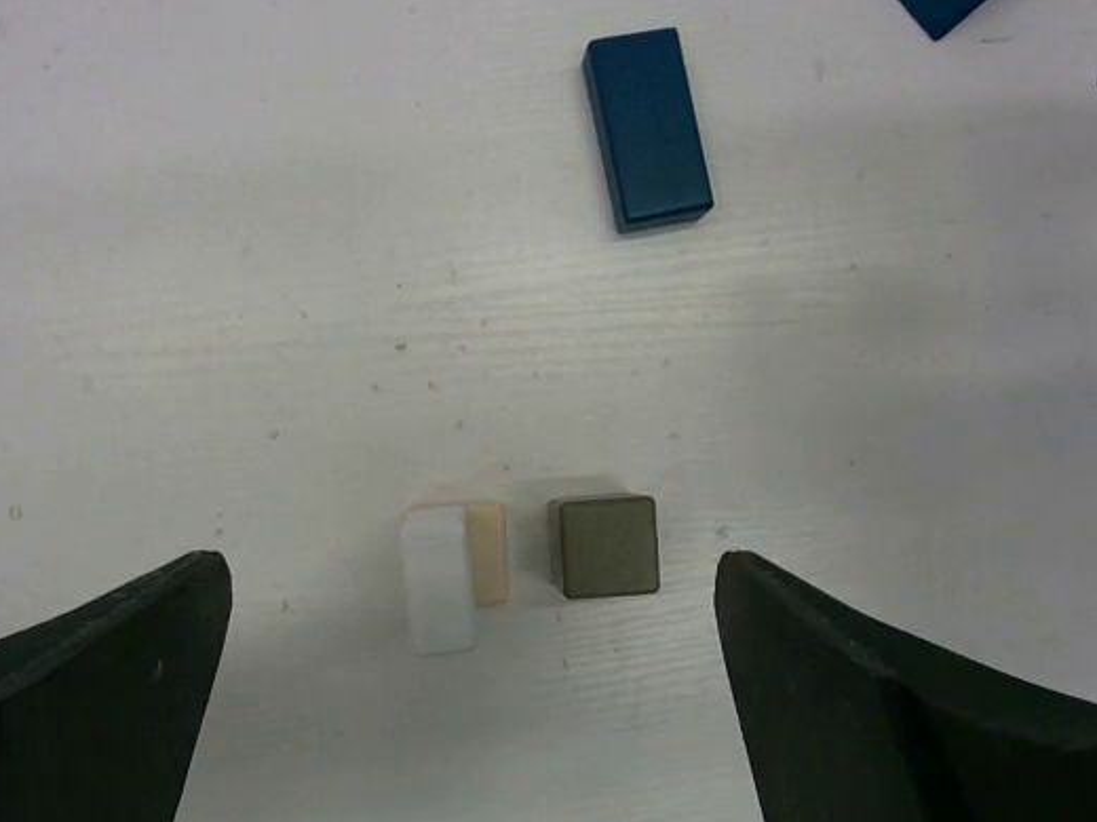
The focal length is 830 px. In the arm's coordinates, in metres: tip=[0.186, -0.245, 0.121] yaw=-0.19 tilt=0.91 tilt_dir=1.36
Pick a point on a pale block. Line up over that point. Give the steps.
Pale block: at (437, 576)
Where the gripper would land: (464, 593)
Offset right in the image ≈ -0.006 m
Offset up in the image ≈ 0.005 m
Image right, in the arm's axes = (cos(yaw), sin(yaw)) = (cos(-0.19), sin(-0.19)) = (0.982, -0.189)
Image up, in the arm's axes = (-sin(yaw), cos(yaw)) = (0.189, 0.982)
Move = offset right × image right + offset up × image up = -0.006 × (0.982, -0.189) + 0.005 × (0.189, 0.982) = (-0.005, 0.006) m
Target = tip + move = (0.186, -0.245) + (-0.005, 0.006) = (0.181, -0.239) m
Length of the move = √((-0.005)² + 0.006²) = 0.008 m
Lined up already (within 0.02 m)? 0.008 < 0.02, so yes
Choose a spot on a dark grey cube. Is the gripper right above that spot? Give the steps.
Dark grey cube: at (602, 549)
Where the gripper would land: (464, 593)
Offset right in the image ≈ 0.041 m
Offset up in the image ≈ 0.010 m
Image right, in the arm's axes = (cos(yaw), sin(yaw)) = (cos(-0.19), sin(-0.19)) = (0.982, -0.189)
Image up, in the arm's axes = (-sin(yaw), cos(yaw)) = (0.189, 0.982)
Move = offset right × image right + offset up × image up = 0.041 × (0.982, -0.189) + 0.010 × (0.189, 0.982) = (0.042, 0.002) m
Target = tip + move = (0.186, -0.245) + (0.042, 0.002) = (0.228, -0.243) m
Length of the move = √(0.042² + 0.002²) = 0.042 m
Lined up (within 0.02 m)? 0.042 ≥ 0.02, so no
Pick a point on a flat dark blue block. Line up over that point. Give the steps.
Flat dark blue block: at (644, 125)
Where the gripper would land: (464, 593)
Offset right in the image ≈ 0.056 m
Offset up in the image ≈ 0.145 m
Image right, in the arm's axes = (cos(yaw), sin(yaw)) = (cos(-0.19), sin(-0.19)) = (0.982, -0.189)
Image up, in the arm's axes = (-sin(yaw), cos(yaw)) = (0.189, 0.982)
Move = offset right × image right + offset up × image up = 0.056 × (0.982, -0.189) + 0.145 × (0.189, 0.982) = (0.082, 0.132) m
Target = tip + move = (0.186, -0.245) + (0.082, 0.132) = (0.268, -0.113) m
Length of the move = √(0.082² + 0.132²) = 0.155 m
Lined up already (within 0.02 m)? 0.155 ≥ 0.02, so no
